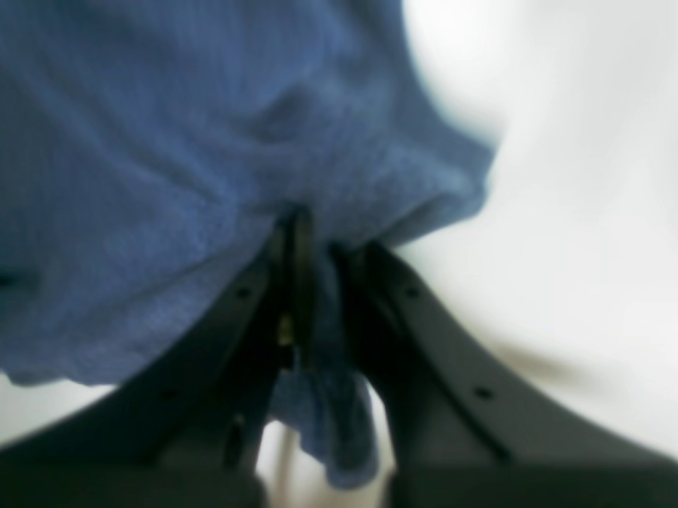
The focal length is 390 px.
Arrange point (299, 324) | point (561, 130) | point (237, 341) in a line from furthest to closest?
point (561, 130), point (299, 324), point (237, 341)

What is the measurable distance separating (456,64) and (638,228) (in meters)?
0.083

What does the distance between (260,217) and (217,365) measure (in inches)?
2.94

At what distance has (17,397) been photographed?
25.2 centimetres

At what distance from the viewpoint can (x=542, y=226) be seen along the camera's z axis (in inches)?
5.34

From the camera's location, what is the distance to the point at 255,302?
0.263ft

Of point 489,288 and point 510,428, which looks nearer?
point 510,428

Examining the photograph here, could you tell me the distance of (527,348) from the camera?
13.9 cm

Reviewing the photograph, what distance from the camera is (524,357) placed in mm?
139

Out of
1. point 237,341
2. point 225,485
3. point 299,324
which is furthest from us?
point 299,324

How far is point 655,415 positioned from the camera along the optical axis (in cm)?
12.6

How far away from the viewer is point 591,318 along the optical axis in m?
0.131

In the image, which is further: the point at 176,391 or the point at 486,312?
the point at 486,312

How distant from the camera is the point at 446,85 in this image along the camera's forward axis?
0.145 meters

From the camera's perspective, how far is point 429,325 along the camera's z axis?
0.240ft

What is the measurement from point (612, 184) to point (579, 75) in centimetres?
3.8

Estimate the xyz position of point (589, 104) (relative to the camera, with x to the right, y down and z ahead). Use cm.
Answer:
(8.2, -4.9, 12.9)

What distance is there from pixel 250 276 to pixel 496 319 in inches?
3.80

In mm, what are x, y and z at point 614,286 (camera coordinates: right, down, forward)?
(90, 11, 129)

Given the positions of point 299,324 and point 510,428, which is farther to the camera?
point 299,324

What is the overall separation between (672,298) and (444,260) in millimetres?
70

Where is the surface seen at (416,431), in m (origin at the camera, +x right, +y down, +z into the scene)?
(0.014, 0.033, 0.072)

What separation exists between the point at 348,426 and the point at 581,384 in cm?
8.7
